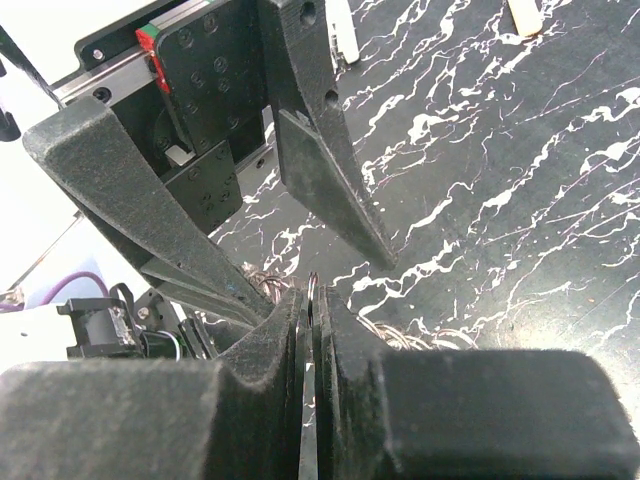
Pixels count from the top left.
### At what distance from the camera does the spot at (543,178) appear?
Somewhere near 15.0 in.

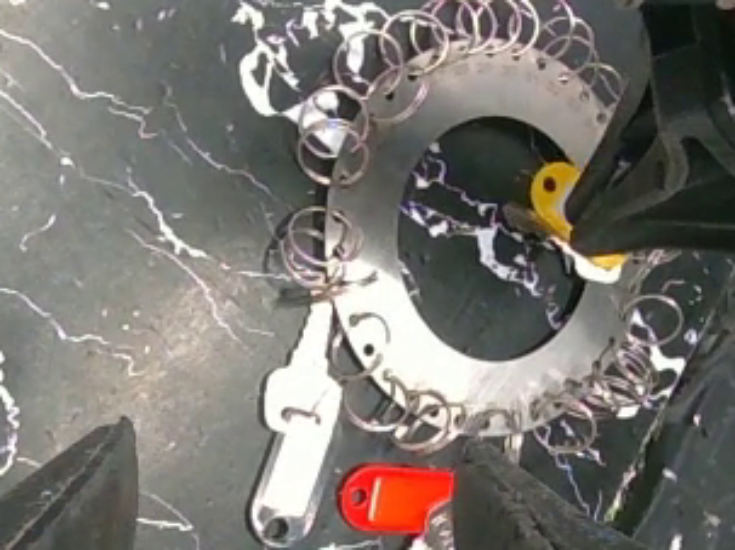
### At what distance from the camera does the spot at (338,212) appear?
Somewhere near 12.2 in.

